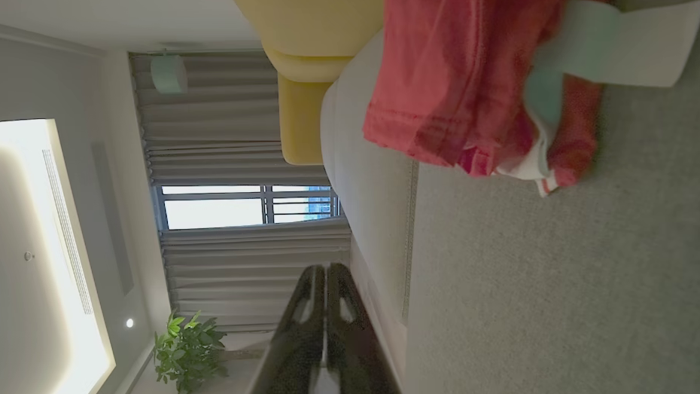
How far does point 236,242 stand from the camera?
3.893m

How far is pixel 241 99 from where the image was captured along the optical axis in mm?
3574

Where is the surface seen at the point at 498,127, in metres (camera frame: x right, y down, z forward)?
(0.057, -0.026, 0.151)

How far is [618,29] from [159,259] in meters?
4.261

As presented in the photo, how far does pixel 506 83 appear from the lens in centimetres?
14.7

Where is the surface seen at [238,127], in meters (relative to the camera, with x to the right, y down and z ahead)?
(-1.075, -0.666, 3.626)

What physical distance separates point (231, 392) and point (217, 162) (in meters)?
2.217

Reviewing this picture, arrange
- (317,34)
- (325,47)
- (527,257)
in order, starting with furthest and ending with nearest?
(325,47), (317,34), (527,257)

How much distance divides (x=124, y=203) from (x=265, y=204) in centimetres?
141.2

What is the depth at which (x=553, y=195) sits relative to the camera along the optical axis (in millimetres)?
180

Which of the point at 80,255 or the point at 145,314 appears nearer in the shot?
the point at 80,255

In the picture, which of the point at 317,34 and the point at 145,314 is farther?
the point at 145,314

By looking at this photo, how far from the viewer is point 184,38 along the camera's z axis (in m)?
2.843

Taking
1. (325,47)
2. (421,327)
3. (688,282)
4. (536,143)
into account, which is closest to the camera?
(688,282)

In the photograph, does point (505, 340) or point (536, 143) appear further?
point (505, 340)

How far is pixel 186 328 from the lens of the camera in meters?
3.304

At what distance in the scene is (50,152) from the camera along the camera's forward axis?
2602mm

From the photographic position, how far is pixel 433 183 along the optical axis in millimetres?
344

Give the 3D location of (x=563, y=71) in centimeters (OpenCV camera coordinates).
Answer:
(8.3, -4.9, 15.7)

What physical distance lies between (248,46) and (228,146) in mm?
928

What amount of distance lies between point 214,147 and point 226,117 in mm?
311

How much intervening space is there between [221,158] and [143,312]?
1.952m

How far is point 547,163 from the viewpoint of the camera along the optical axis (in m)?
0.159
